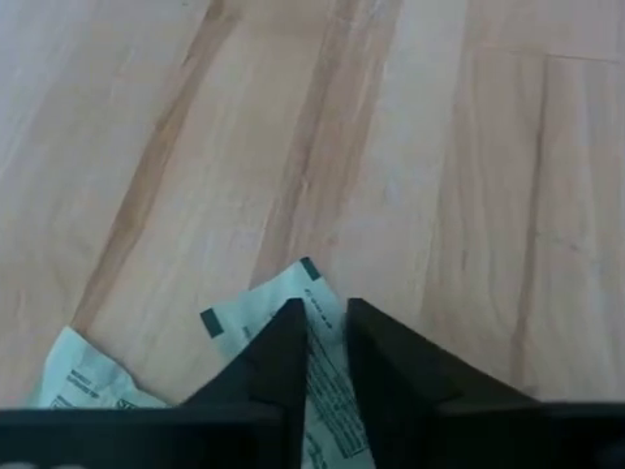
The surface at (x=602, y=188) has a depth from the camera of 0.103 m.
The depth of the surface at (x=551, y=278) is 0.098 m.
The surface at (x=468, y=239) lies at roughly 0.102 m from the camera.
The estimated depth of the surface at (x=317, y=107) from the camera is 0.117 m.
